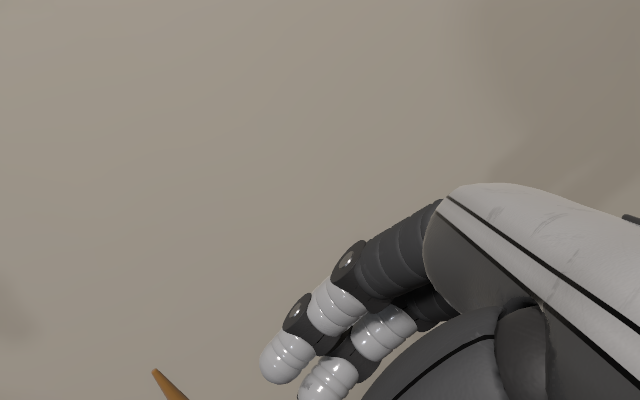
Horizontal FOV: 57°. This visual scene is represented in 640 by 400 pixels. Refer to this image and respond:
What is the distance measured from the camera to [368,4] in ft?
1.053

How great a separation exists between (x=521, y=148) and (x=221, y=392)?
0.236 metres

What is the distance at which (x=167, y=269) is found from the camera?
0.343 metres

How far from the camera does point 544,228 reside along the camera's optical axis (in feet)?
0.311

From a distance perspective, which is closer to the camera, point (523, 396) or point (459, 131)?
point (523, 396)

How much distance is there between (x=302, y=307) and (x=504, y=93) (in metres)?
0.220

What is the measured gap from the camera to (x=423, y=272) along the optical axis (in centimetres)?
14.8

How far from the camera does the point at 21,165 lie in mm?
316

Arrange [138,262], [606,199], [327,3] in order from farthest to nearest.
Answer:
[606,199] → [138,262] → [327,3]

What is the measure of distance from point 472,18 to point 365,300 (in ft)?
0.718

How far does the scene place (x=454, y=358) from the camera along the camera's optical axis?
0.083 metres

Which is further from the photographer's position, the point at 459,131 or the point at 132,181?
the point at 459,131

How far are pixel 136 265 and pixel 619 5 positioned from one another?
1.032 ft

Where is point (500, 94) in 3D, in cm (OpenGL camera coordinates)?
(10.5, 6.1, -34.6)

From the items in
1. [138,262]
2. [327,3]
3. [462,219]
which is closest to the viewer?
[462,219]

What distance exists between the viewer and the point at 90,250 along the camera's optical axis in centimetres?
33.3

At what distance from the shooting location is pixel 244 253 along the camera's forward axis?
34.8 centimetres

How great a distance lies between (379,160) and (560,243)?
0.258m

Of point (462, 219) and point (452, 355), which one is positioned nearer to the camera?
point (452, 355)

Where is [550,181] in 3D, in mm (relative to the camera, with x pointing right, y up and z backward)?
(142, 11, -366)

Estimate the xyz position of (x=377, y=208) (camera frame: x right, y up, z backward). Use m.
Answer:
(0.034, -0.005, -0.353)

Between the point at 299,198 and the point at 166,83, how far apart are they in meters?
0.097

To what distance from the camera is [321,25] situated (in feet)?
1.050
